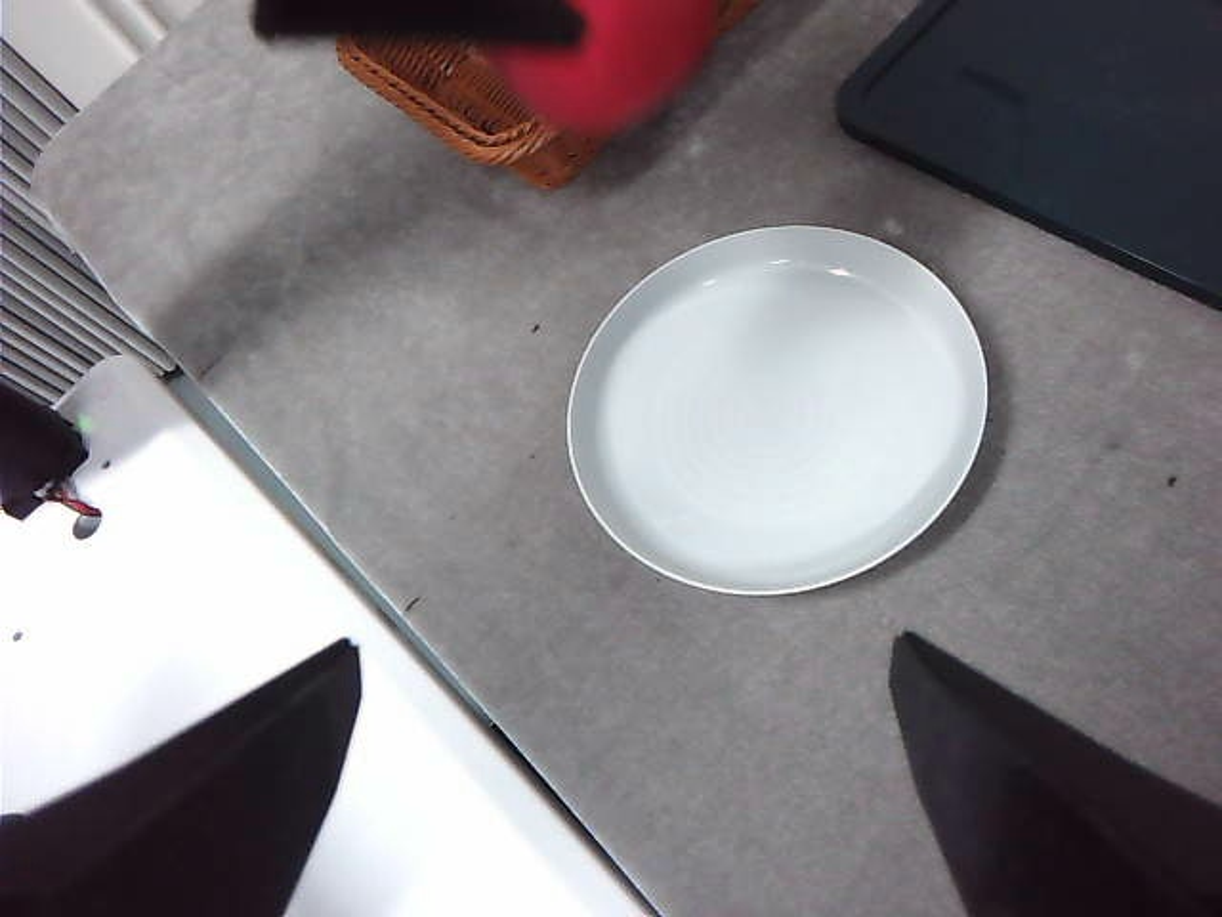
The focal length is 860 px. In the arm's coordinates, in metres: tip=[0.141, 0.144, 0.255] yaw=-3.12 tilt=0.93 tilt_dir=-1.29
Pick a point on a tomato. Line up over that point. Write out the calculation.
Tomato: at (608, 58)
Going straight down, the gripper lands at: (830, 838)
Error right in the image ≈ -0.015 m
Error up in the image ≈ 0.169 m
Image right, in the arm's axes = (cos(yaw), sin(yaw)) = (cos(-3.12), sin(-3.12)) = (-1.000, -0.022)
Image up, in the arm's axes = (-sin(yaw), cos(yaw)) = (0.022, -1.000)
Move = error right · image right + error up · image up = -0.015 · (-1.000, -0.022) + 0.169 · (0.022, -1.000) = (0.019, -0.169) m
Goal = tip + move = (0.141, 0.144) + (0.019, -0.169) = (0.160, -0.025) m
Distance to move = √(0.019² + (-0.169)²) = 0.170 m
Lined up already (within 0.02 m)? 0.170 ≥ 0.02, so no
